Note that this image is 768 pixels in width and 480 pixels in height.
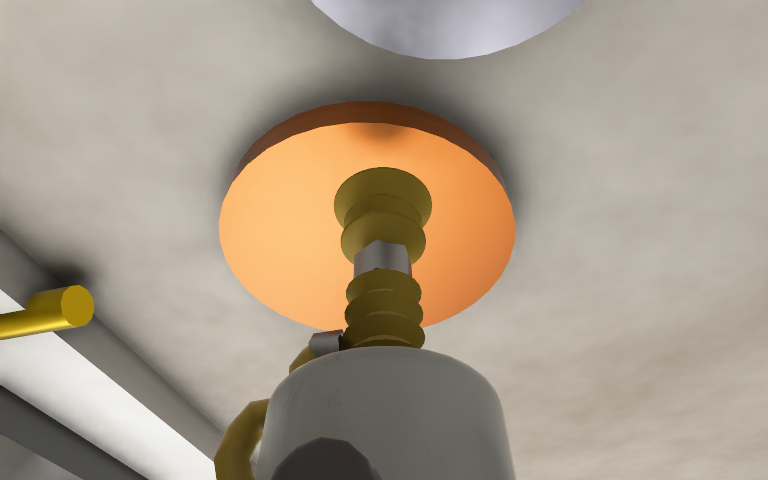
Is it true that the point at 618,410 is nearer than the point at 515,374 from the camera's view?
No

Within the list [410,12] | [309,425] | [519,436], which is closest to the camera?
[309,425]

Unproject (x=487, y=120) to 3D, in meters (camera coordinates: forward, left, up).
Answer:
(0.147, -0.031, 0.036)

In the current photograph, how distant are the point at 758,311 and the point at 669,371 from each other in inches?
2.08

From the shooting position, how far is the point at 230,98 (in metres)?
0.14

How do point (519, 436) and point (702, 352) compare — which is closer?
point (702, 352)

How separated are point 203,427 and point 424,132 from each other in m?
0.22

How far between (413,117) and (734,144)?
0.10m

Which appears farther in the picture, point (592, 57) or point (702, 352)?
point (702, 352)

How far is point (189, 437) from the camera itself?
261 mm

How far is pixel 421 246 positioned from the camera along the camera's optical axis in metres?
0.12

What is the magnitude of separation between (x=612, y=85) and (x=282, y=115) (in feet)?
0.32

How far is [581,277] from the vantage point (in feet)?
0.65

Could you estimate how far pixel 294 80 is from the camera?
0.453 feet

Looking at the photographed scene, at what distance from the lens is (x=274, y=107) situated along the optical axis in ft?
0.47

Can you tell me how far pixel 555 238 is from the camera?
182 millimetres

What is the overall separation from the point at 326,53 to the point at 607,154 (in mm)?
93

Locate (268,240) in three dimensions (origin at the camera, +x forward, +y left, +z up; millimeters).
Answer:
(165, 39, 0)

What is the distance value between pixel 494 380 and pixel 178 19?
0.21 metres

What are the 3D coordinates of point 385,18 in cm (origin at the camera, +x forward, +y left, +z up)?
(10.7, 0.0, 4.8)

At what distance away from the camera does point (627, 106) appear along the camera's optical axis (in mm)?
145

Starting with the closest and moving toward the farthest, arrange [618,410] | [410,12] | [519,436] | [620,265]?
1. [410,12]
2. [620,265]
3. [618,410]
4. [519,436]

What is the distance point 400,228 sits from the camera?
0.11 meters
